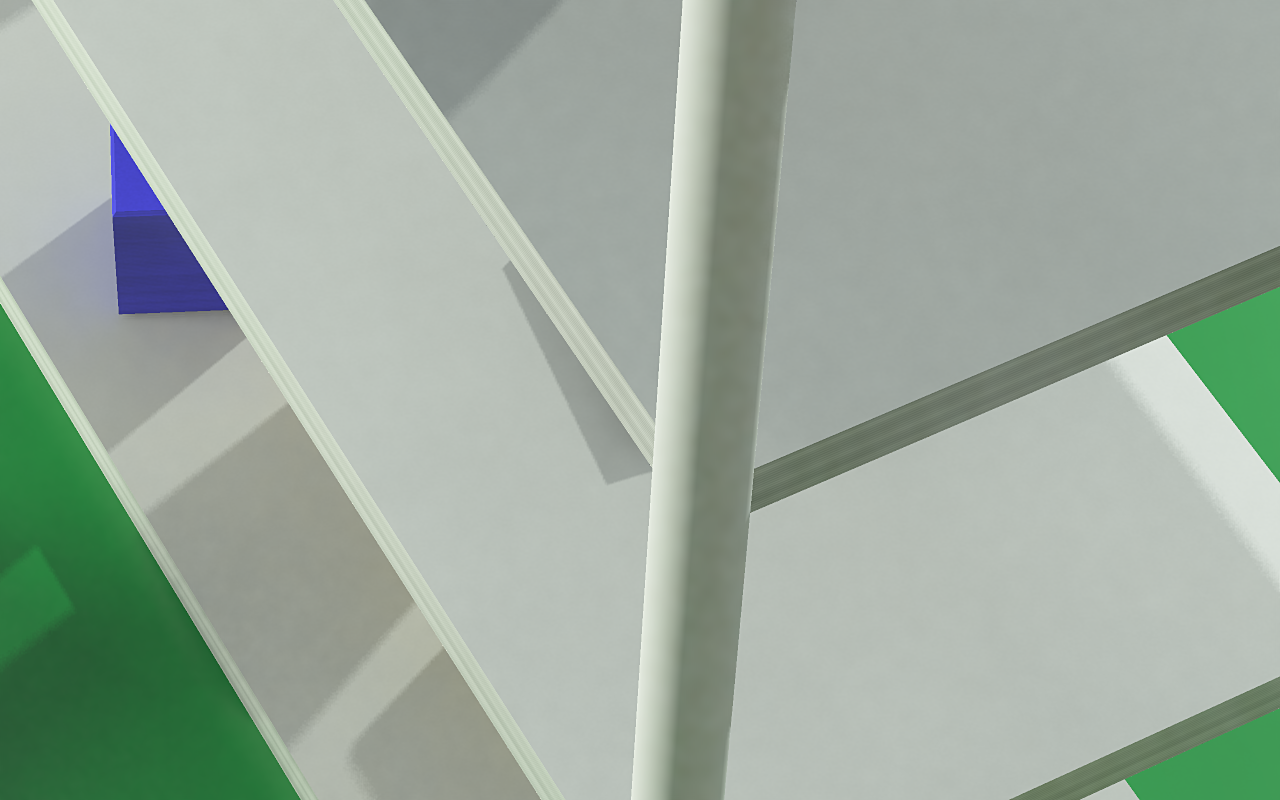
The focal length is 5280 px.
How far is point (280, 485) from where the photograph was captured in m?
1.19

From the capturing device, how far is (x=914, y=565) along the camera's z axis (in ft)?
3.31

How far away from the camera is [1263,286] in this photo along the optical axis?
88.4 cm

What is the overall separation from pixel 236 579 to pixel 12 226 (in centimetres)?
11.5

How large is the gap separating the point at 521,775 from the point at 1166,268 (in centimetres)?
31.1

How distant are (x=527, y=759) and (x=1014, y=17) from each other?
6.95 inches

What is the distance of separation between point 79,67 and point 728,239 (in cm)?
33.9

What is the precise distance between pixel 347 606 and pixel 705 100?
1.411 ft

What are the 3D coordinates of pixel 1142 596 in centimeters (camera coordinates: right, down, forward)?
(9.6, 3.7, 100.6)

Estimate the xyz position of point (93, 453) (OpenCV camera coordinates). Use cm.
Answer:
(-12.5, 1.2, 120.6)

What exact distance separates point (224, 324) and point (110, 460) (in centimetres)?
4.6

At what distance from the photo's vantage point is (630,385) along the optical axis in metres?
0.85

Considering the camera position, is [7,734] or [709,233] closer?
[709,233]

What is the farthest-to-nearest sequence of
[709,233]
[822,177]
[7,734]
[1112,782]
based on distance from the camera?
1. [7,734]
2. [1112,782]
3. [822,177]
4. [709,233]

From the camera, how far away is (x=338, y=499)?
46.76 inches

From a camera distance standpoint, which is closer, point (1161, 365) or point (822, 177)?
point (822, 177)

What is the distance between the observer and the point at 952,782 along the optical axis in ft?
3.21

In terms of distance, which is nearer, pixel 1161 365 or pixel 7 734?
pixel 1161 365

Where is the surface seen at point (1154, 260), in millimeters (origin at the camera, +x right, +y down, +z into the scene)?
(85, -23, 874)

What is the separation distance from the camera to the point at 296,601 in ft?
3.84

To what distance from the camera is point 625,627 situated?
997 mm

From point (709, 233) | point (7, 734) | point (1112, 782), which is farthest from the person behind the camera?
point (7, 734)

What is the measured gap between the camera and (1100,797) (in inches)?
45.13
